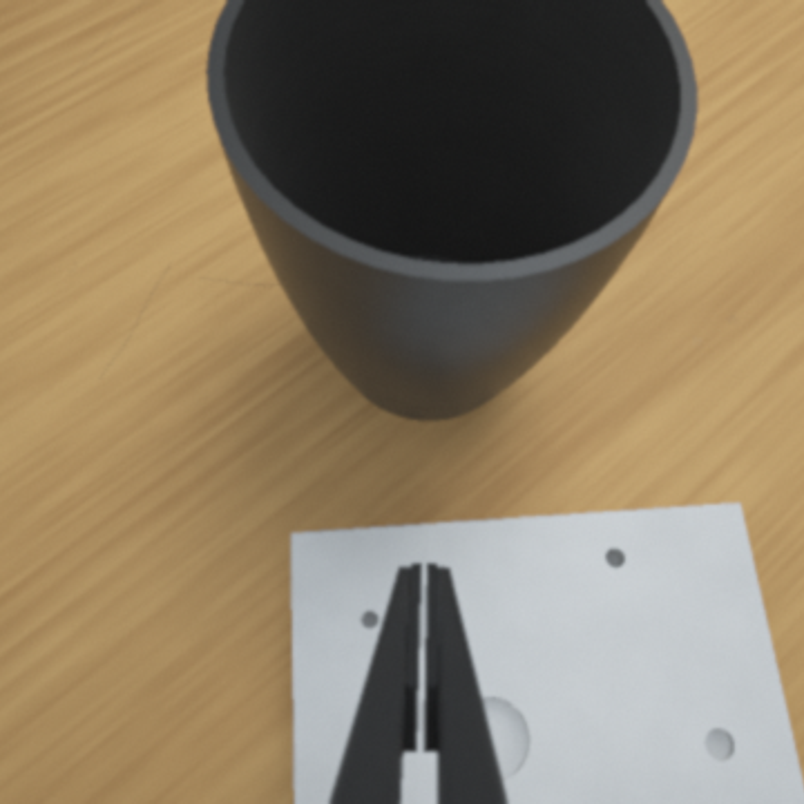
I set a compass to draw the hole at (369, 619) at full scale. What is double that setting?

5 millimeters

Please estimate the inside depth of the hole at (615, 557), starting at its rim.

7 millimeters

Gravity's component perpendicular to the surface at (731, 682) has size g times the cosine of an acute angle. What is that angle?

0 deg

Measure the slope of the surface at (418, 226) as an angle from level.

76 deg

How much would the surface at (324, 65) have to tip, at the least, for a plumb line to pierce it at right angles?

85 deg

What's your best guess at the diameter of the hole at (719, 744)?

8 millimeters

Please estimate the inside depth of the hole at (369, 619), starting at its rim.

6 millimeters

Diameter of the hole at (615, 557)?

6 millimeters

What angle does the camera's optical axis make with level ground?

69 deg

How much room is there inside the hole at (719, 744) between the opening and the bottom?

3 millimeters

